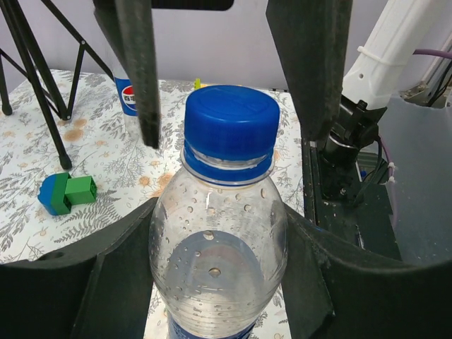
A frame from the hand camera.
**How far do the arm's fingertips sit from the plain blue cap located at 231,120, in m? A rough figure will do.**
Approximately 0.08 meters

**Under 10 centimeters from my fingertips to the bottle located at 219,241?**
Yes

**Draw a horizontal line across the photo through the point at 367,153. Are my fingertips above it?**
No

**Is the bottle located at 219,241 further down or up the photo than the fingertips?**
Down

